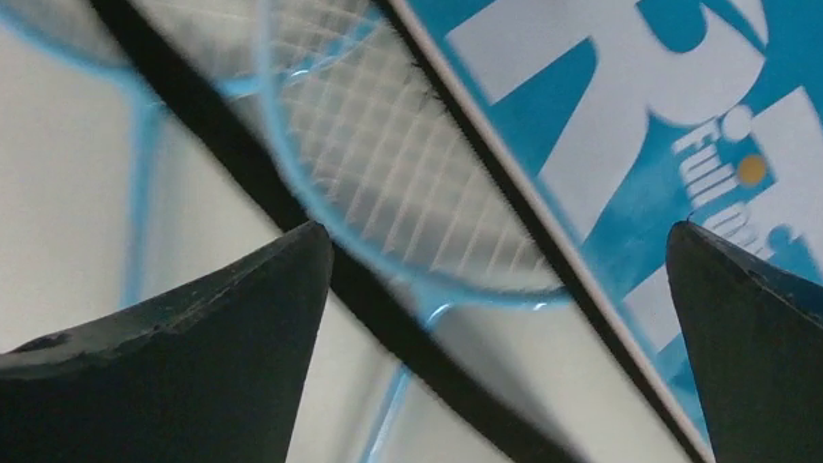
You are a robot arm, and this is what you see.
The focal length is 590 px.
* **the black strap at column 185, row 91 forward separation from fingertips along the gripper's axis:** 7.1 cm
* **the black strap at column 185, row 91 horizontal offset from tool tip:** 11.1 cm left
